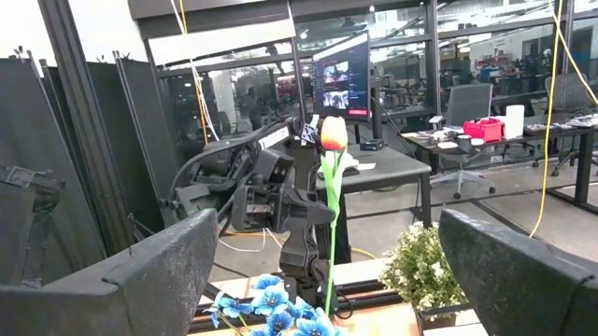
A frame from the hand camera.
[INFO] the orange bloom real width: 35 millimeters
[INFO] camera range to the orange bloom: 396 millimeters
